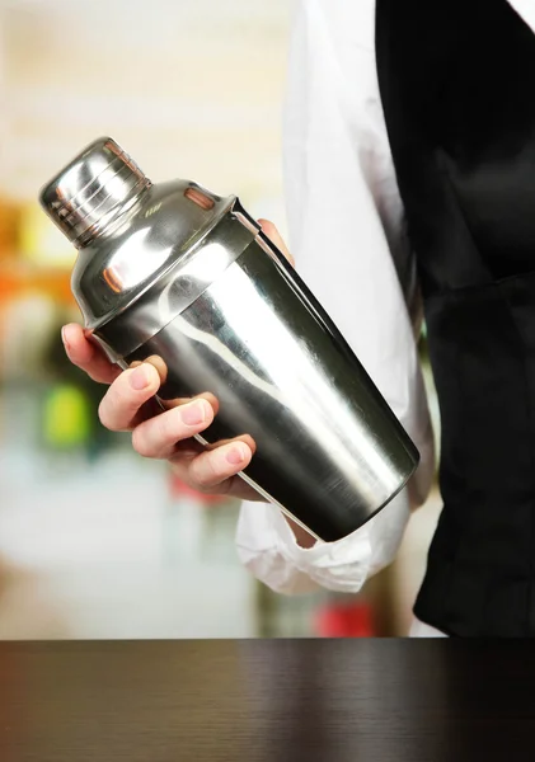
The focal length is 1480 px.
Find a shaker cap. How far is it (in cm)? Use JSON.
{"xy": [93, 191], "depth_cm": 65.2}
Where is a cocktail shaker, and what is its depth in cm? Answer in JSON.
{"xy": [231, 335], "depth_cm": 66.5}
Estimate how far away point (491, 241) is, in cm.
99.2
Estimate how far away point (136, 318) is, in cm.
65.5
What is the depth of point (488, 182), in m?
0.986
